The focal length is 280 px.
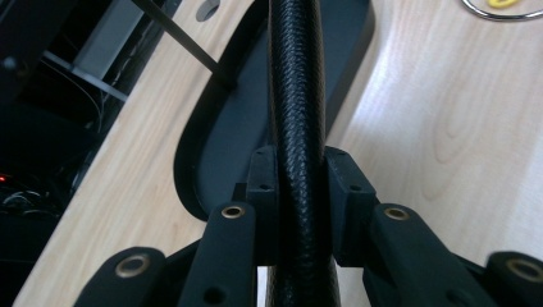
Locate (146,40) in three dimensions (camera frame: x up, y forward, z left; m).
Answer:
(0.675, 1.642, 0.744)

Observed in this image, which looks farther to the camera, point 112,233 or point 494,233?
point 112,233

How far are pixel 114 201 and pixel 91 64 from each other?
51.85 inches

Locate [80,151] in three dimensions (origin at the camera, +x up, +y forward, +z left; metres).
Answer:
(0.012, 1.485, 1.033)

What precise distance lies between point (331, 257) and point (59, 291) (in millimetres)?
449

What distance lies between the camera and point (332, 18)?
0.301m

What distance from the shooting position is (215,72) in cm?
31.1

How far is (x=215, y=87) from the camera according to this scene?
1.071ft

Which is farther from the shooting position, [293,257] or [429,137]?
[429,137]

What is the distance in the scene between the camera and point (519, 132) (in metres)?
0.188

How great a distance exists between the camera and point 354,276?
207mm

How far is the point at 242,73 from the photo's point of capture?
34.2cm

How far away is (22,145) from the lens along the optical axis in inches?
53.80

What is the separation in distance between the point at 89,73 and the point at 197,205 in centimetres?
145.6

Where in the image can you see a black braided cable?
(295, 90)

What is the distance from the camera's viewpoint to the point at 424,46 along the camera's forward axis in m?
0.241

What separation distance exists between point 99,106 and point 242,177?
1.776 meters

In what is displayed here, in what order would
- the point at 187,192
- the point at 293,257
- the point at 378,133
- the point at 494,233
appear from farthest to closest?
the point at 187,192 > the point at 378,133 > the point at 494,233 > the point at 293,257
